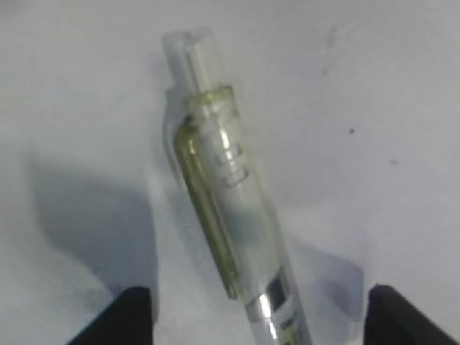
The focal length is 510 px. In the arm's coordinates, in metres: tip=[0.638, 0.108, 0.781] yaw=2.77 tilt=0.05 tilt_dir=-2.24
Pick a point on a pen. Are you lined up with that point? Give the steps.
Pen: at (243, 258)
Spot straight below the gripper: (258, 323)
Gap right in the picture ≈ -0.004 m
Gap up in the picture ≈ 0.019 m
Picture right, in the arm's axes = (cos(yaw), sin(yaw)) = (cos(2.77), sin(2.77)) = (-0.932, 0.363)
Picture up, in the arm's axes = (-sin(yaw), cos(yaw)) = (-0.363, -0.932)
Move = gap right × picture right + gap up × picture up = -0.004 × (-0.932, 0.363) + 0.019 × (-0.363, -0.932) = (-0.003, -0.019) m
Target = tip + move = (0.638, 0.108) + (-0.003, -0.019) = (0.635, 0.089) m
Distance to move = √((-0.003)² + (-0.019)²) = 0.019 m
Lined up (within 0.02 m)? 0.019 < 0.02, so yes
